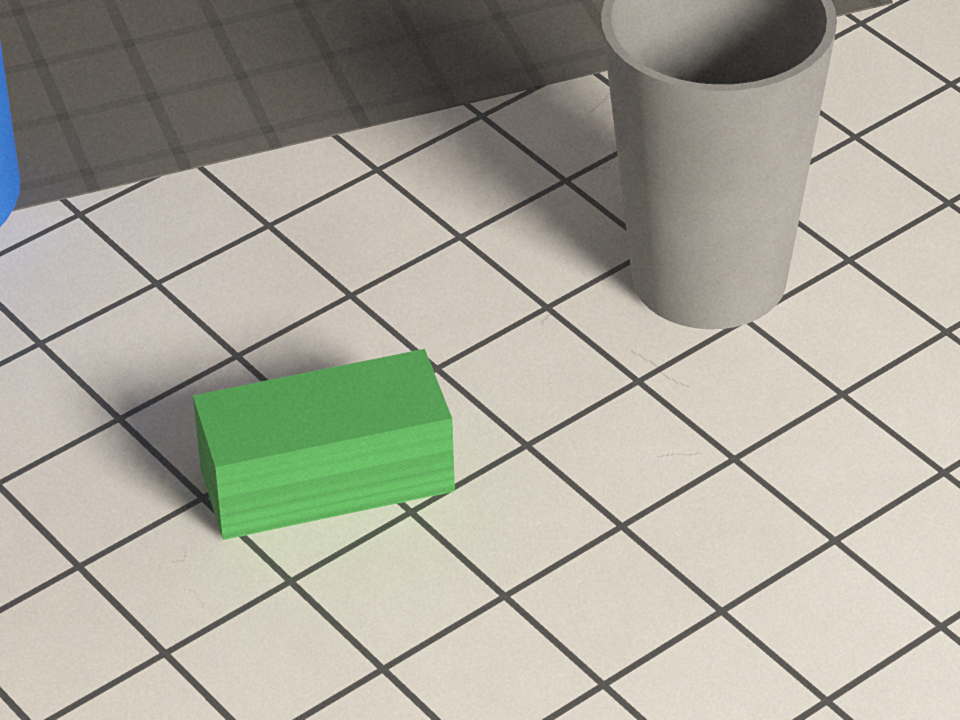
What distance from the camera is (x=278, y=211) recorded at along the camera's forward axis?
44.71 inches

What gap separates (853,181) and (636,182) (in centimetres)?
11.5

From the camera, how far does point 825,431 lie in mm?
1053

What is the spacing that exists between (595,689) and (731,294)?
160mm

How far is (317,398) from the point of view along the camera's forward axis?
102.4cm

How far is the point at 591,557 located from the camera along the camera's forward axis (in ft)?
3.332

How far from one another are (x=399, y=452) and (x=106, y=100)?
0.225m

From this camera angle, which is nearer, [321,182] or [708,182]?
[708,182]

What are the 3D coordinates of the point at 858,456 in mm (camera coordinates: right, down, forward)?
(116, 30, 1045)

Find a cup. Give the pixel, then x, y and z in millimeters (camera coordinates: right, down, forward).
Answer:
[714,146], at (71, -64, 1027)

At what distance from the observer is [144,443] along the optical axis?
1.055 meters

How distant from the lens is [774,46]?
1.071 meters

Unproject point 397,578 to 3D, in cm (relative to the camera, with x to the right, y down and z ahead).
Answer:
(-2.5, 6.5, 101.1)

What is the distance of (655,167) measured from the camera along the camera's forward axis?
1.043 metres

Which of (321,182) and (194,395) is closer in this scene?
(194,395)

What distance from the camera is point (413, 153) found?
1.157 metres

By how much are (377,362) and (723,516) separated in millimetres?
115
